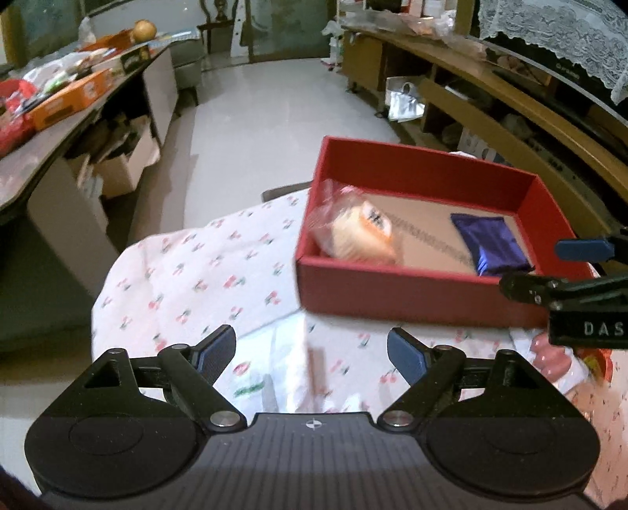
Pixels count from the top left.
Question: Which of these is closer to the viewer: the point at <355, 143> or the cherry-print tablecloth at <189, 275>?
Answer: the cherry-print tablecloth at <189, 275>

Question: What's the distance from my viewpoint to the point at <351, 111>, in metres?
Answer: 1.191 m

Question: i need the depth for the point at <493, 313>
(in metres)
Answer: 0.214 m

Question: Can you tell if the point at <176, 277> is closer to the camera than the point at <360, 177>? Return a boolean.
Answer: true

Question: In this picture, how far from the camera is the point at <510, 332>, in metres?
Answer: 0.229 m

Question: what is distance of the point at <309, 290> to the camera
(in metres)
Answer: 0.219 m

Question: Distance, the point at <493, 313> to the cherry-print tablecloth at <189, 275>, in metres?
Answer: 0.277 m

